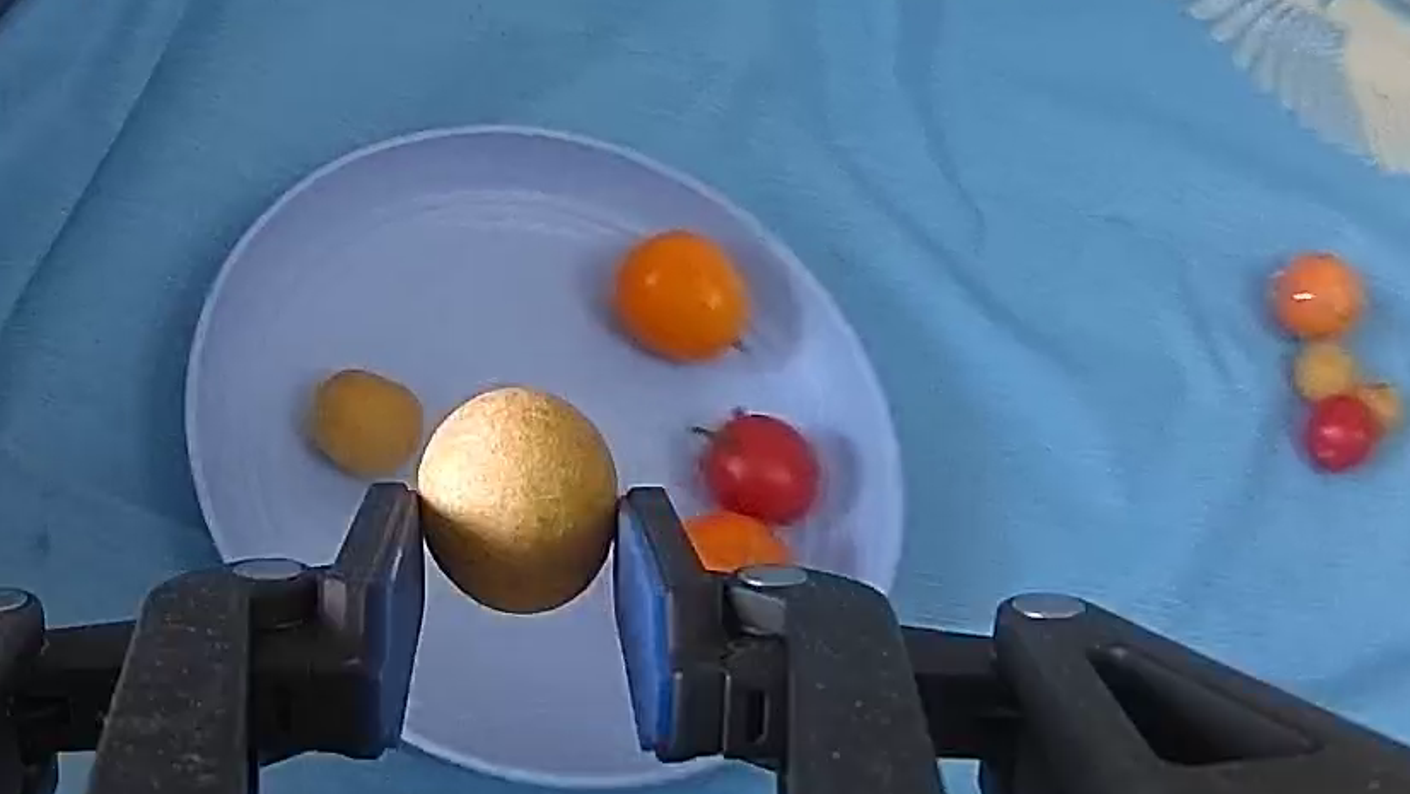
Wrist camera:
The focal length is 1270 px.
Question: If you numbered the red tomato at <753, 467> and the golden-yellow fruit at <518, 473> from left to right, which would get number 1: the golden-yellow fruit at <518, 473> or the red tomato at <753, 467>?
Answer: the golden-yellow fruit

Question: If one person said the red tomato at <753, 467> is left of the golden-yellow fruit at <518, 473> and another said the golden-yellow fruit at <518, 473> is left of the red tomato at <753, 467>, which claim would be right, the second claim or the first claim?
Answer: the second claim

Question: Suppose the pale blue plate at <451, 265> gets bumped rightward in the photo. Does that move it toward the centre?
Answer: yes

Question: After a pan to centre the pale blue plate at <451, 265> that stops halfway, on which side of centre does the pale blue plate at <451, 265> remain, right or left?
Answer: left

